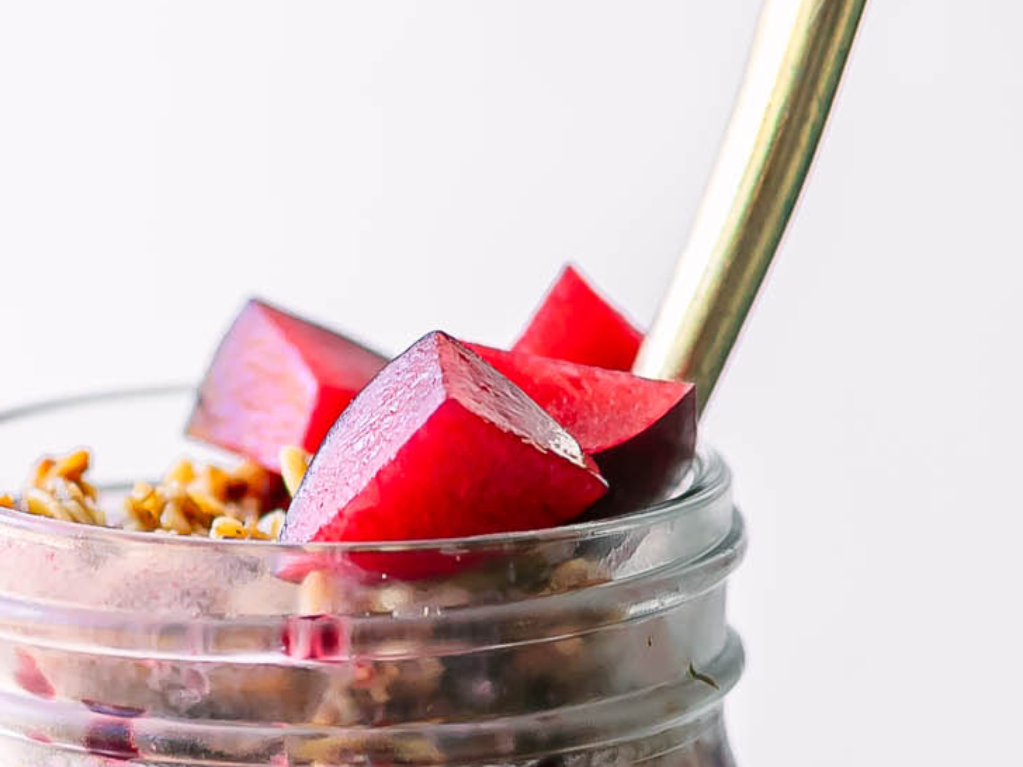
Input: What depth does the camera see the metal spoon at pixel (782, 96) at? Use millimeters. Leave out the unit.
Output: 436
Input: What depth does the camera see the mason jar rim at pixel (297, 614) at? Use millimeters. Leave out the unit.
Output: 419
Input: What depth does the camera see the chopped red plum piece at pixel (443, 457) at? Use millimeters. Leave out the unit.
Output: 418
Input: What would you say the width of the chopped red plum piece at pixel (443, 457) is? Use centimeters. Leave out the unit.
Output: 2.2
